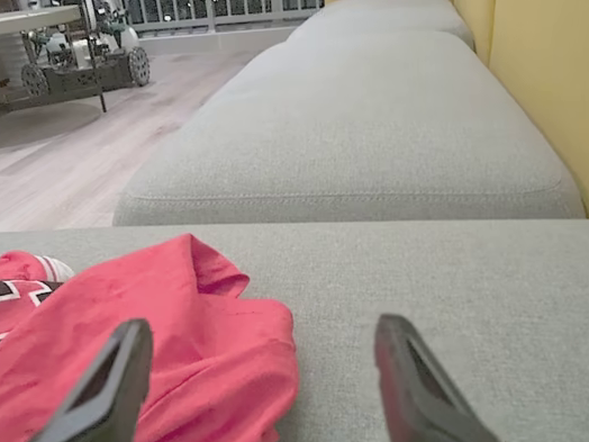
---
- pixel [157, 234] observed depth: 18.9 inches.
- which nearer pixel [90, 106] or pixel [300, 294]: Pixel [300, 294].
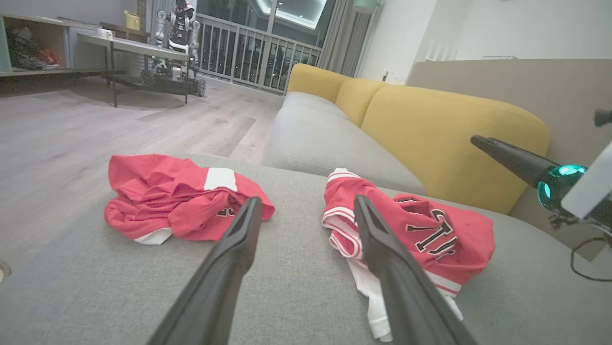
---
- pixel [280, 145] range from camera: 32.7 inches.
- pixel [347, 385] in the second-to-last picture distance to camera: 10.4 inches.
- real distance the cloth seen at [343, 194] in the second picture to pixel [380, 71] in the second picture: 104.9 inches.
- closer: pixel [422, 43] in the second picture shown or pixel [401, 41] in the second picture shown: Pixel [422, 43] in the second picture shown.
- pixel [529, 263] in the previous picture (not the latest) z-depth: 14.5 inches.
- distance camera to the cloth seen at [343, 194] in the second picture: 13.7 inches.
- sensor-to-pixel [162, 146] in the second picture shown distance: 53.2 inches.
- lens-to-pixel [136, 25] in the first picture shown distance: 169.9 inches.
